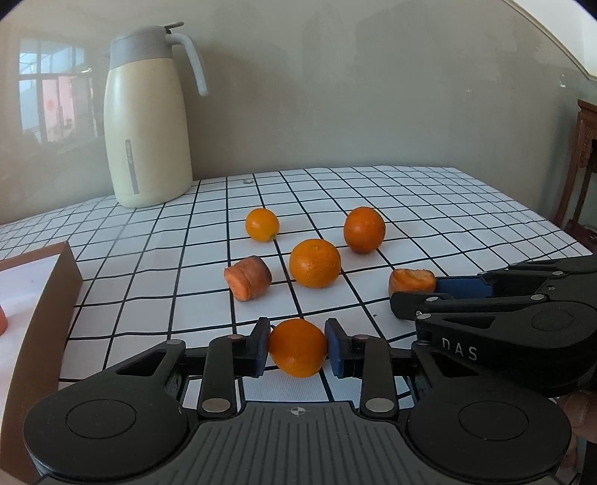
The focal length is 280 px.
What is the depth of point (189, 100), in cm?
39.8
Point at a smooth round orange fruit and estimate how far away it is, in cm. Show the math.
Position in the image: (363, 224)
Edge pixels: (348, 245), (379, 214)
Size in pixels = √((379 - 348)² + (245 - 214)²) = 44 px
Actual size ≈ 4.1 cm
Distance = focal length · actual size / size in pixels = 280 · 4.1 / 44 = 26.1 cm
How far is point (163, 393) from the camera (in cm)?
6.1
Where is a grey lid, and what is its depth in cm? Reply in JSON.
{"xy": [146, 43], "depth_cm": 25.0}
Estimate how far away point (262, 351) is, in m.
0.111
